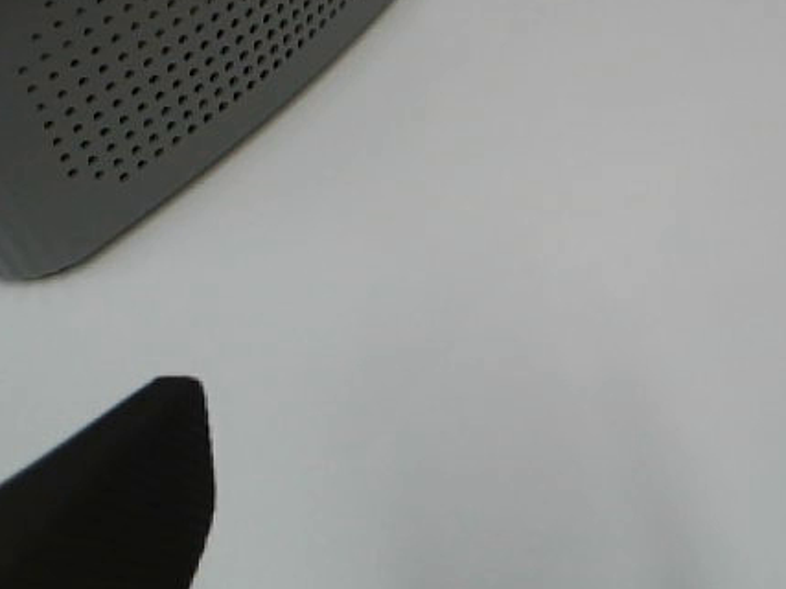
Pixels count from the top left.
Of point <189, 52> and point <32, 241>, point <189, 52> is higher.
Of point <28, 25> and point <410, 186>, point <410, 186> is lower.
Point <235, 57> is 0.062 meters above the table.
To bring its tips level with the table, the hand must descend 0.252 meters.
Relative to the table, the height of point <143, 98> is 0.075 meters.
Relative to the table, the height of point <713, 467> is 0.000 meters.
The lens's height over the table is 0.364 meters.
